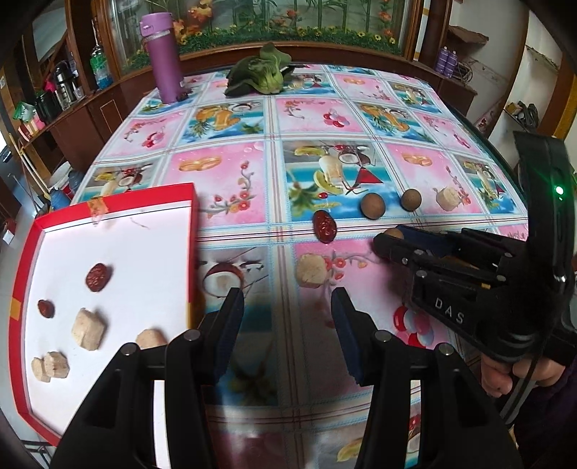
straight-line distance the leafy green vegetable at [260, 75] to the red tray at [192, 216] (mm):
304
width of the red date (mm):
20
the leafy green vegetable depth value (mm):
313
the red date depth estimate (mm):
179
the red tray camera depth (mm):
173
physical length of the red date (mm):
29
